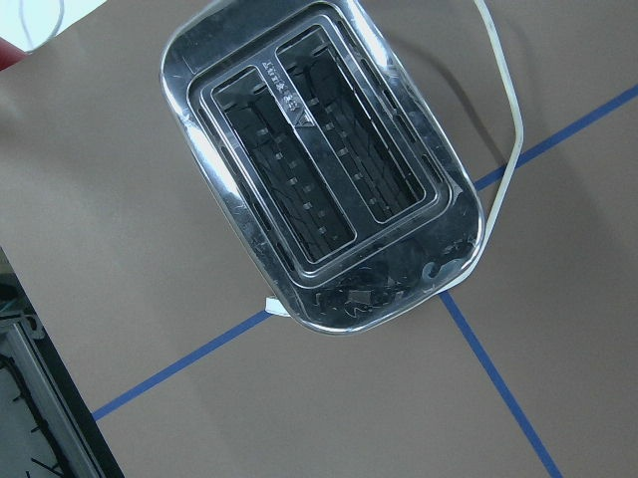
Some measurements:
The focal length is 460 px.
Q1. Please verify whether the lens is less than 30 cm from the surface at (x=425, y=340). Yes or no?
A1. no

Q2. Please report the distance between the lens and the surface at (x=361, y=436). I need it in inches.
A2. approx. 18.8 in

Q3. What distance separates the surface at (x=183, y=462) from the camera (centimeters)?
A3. approx. 49.6 cm

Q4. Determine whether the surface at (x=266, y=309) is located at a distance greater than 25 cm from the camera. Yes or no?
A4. yes

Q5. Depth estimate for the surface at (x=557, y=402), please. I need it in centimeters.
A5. approx. 45.8 cm

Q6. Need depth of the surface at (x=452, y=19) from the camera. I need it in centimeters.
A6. approx. 48.4 cm

